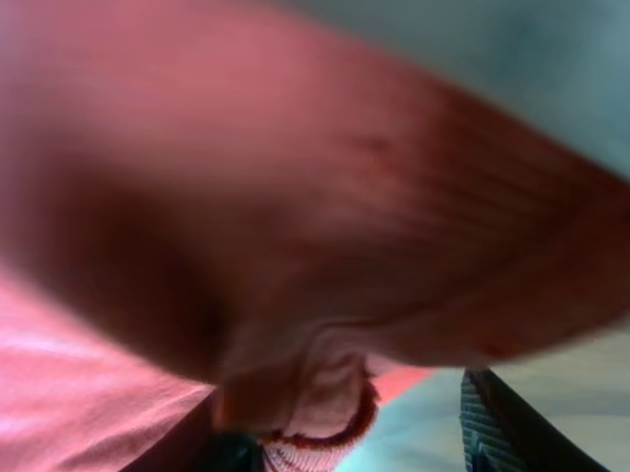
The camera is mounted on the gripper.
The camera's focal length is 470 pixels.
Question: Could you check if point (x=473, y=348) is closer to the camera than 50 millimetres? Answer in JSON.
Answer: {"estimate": false}

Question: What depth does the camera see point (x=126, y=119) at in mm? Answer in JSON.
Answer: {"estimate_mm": 87}

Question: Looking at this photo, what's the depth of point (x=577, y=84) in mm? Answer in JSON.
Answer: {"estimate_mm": 74}

